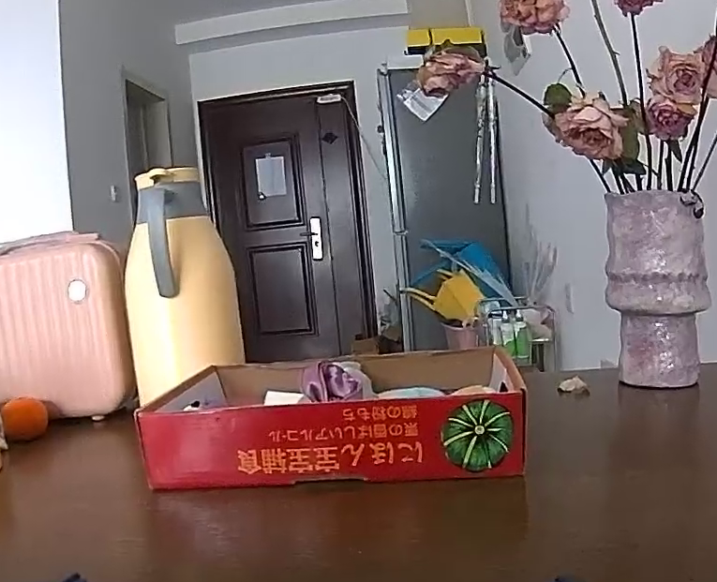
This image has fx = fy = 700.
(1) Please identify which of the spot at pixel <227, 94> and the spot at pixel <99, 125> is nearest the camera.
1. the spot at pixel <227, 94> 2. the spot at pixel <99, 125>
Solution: 2.
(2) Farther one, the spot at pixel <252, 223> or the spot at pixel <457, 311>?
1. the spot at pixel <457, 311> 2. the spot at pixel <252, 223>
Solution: 2.
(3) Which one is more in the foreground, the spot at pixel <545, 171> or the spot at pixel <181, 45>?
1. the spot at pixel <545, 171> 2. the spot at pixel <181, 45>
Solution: 1.
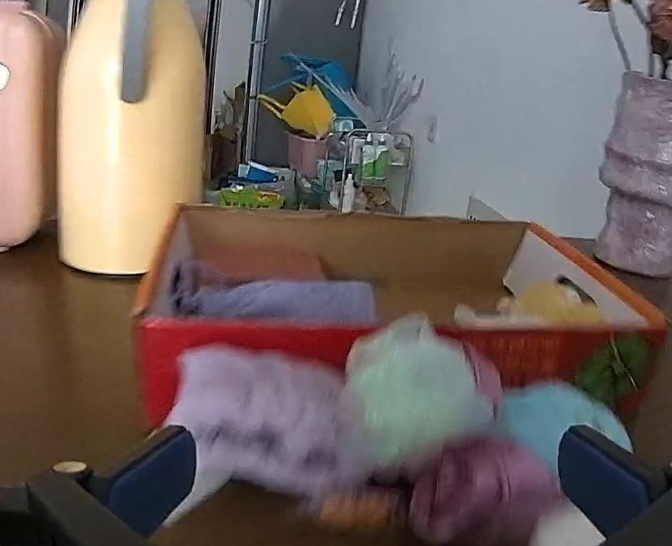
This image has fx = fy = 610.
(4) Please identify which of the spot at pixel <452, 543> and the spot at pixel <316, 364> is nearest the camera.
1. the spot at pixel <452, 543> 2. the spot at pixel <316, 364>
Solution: 1.
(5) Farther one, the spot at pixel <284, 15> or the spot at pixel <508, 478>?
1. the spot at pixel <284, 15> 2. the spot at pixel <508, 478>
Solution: 1.
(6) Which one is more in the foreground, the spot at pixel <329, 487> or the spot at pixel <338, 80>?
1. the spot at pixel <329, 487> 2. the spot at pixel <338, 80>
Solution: 1.
